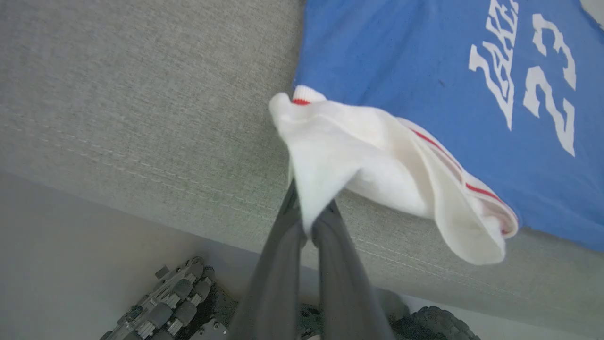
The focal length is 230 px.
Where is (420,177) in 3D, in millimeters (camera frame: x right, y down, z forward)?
(67, 9, 127)

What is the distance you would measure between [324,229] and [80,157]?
0.428 ft

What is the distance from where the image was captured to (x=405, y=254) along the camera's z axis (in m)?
0.18

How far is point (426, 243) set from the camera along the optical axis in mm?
177

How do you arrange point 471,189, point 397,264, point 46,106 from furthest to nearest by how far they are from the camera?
point 397,264 → point 471,189 → point 46,106

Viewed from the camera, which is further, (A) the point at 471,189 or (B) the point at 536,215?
(B) the point at 536,215

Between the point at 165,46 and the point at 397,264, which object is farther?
the point at 397,264

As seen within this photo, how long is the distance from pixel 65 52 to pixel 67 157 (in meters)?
0.05

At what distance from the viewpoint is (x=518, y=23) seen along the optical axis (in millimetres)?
192

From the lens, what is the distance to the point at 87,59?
10.6 centimetres

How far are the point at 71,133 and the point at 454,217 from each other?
0.22 m

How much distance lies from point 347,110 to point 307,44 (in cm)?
4.4

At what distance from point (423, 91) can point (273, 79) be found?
0.10m

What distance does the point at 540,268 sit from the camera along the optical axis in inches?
8.51

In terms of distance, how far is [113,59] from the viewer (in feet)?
0.36

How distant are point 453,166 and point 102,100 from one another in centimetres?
19.6

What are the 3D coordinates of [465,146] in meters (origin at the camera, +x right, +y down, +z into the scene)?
(0.116, -0.010, 0.160)

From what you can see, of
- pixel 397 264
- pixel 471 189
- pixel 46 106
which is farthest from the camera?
pixel 397 264

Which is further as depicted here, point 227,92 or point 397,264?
point 397,264

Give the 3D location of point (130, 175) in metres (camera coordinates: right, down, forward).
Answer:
(-0.092, 0.008, 0.122)

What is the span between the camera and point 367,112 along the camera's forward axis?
0.12 meters

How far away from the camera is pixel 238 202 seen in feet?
0.45

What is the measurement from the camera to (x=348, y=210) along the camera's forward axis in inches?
6.07
